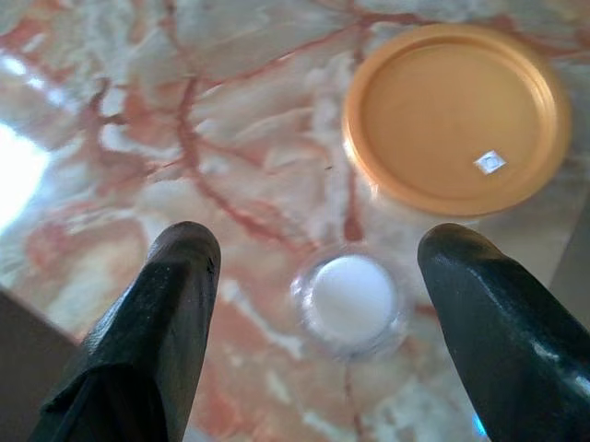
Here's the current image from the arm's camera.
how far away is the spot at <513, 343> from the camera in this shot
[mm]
61 millimeters
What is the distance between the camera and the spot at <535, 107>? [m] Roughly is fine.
0.19 meters
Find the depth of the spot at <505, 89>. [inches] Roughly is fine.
8 inches
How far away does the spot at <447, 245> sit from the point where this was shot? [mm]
87 millimeters
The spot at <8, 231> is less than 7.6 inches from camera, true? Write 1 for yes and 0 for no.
0
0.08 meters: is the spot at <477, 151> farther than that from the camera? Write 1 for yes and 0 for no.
1
